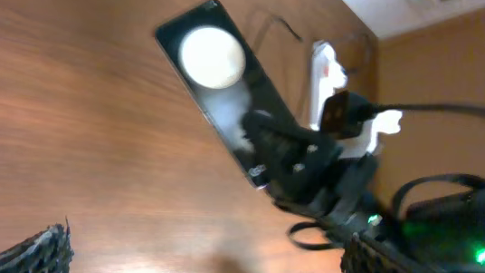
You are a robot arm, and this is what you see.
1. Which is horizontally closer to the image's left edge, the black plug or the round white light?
the round white light
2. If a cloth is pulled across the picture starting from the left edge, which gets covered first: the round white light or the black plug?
the round white light
